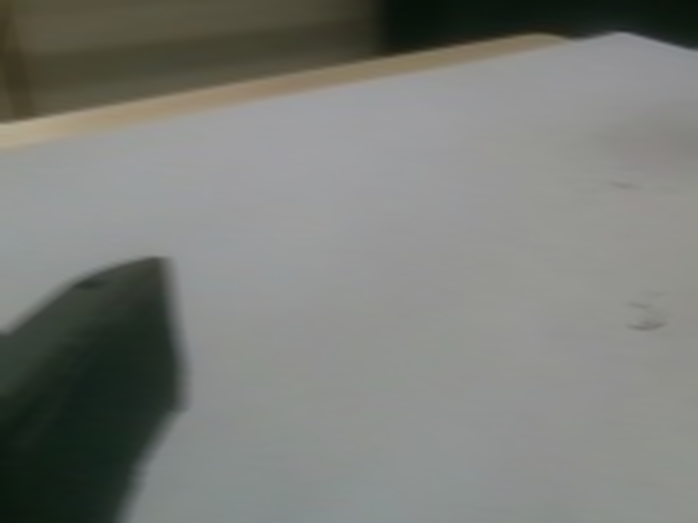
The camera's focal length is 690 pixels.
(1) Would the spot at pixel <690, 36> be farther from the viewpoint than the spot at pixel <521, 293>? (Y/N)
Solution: Y
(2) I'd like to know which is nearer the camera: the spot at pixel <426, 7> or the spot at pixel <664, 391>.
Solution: spot at pixel <664, 391>
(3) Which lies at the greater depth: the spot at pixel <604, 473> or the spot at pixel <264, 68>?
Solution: spot at pixel <264, 68>
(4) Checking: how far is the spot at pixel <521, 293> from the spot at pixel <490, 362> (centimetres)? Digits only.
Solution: 4.9
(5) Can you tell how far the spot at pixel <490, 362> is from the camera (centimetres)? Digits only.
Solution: 23.6
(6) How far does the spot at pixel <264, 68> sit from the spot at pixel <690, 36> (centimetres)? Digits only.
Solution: 117.8
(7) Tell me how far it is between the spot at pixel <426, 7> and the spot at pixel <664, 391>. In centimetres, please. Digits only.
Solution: 134.2
